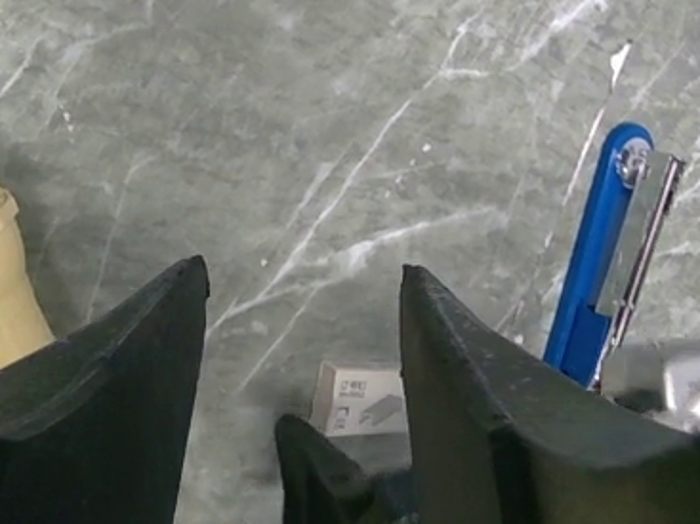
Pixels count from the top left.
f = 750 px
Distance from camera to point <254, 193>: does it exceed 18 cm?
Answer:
yes
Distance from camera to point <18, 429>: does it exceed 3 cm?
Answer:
yes
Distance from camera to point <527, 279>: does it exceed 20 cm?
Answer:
yes
